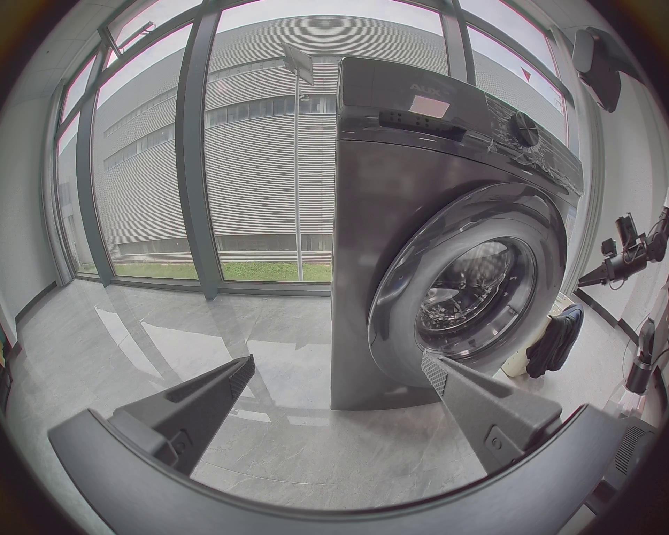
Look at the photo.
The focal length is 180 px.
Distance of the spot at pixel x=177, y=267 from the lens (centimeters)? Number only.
109.2

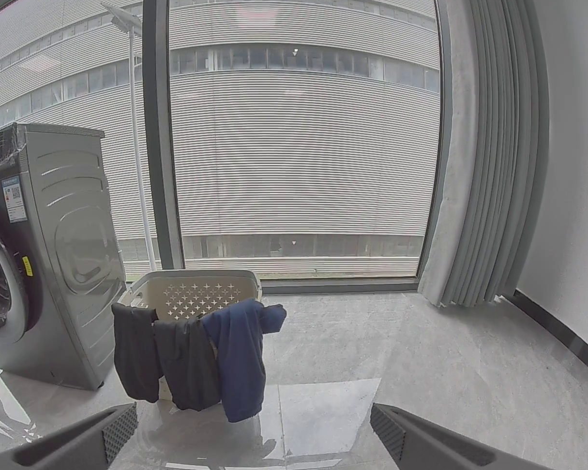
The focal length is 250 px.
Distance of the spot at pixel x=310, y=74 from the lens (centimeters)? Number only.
115.7

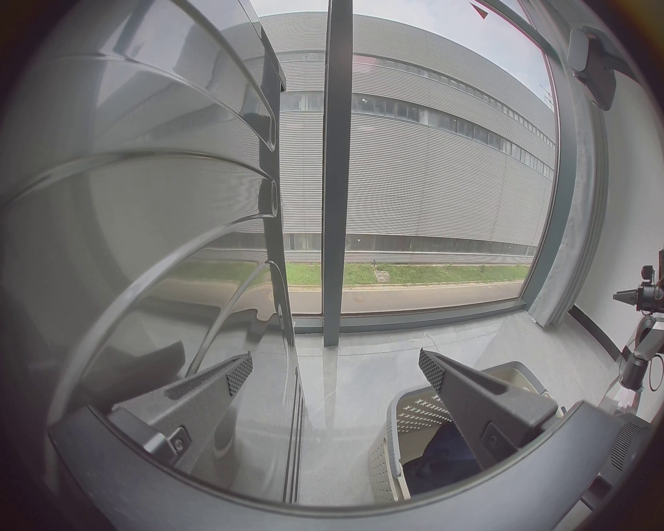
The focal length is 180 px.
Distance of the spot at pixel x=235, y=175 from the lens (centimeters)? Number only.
11.5

